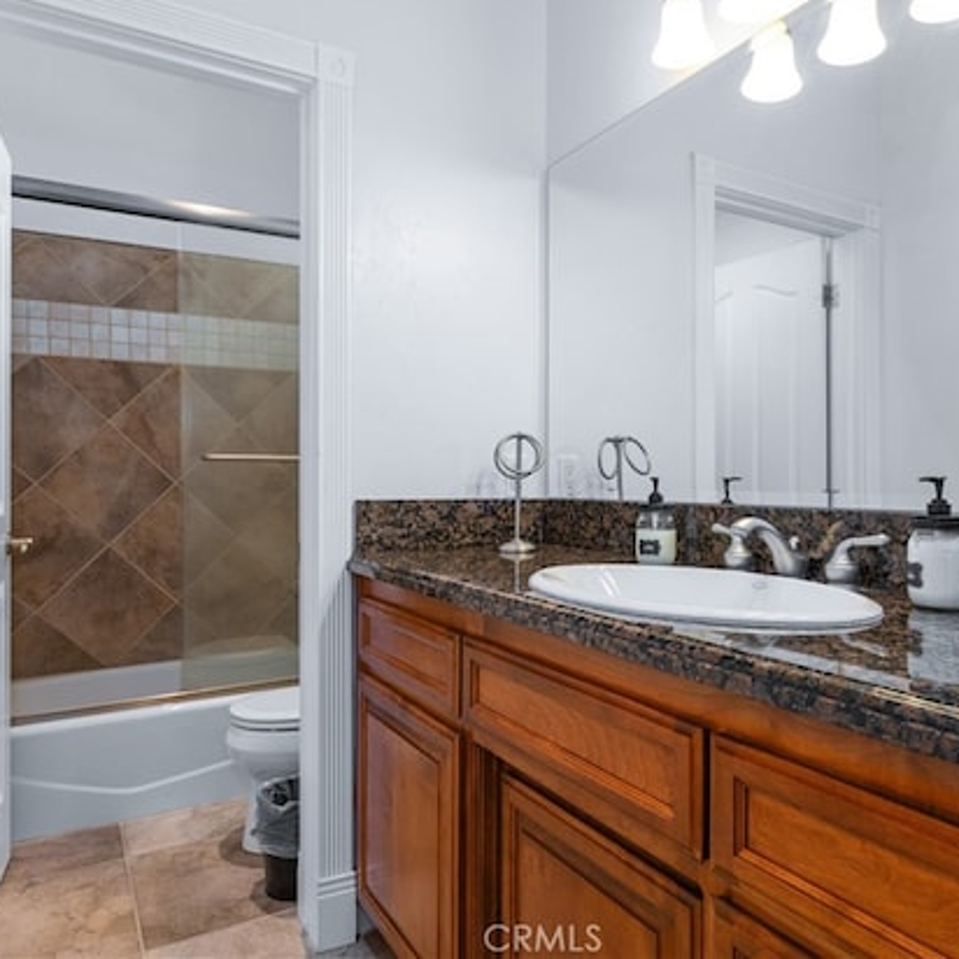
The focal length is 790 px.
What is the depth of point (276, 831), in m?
1.941
